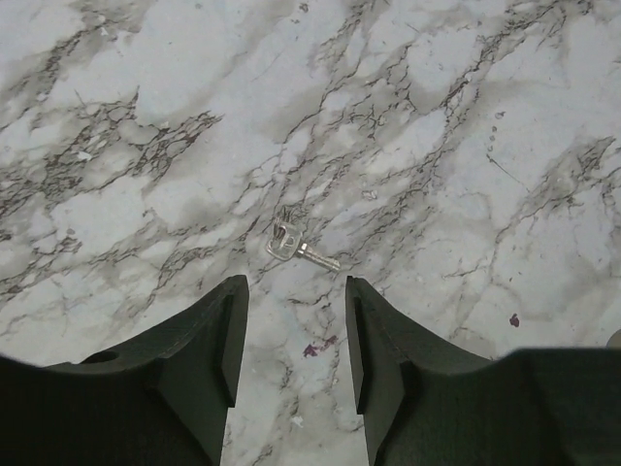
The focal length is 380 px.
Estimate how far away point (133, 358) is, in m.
0.07
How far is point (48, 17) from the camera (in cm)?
25.0
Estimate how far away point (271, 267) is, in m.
0.26
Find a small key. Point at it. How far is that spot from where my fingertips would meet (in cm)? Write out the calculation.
Where the fingertips would meet: at (296, 286), depth ≈ 14.9 cm
Small key: at (285, 245), depth ≈ 25.9 cm
Ahead = object depth − fingertip depth = 25.9 − 14.9 = 11.0 cm
Right of the fingertips ≈ -1.2 cm
Down from the fingertips ≈ -1.4 cm
Straight-line distance = √(ahead² + right² + down²) = √(11.0² + (-1.2)² + (-1.4)²) = 11.2 cm
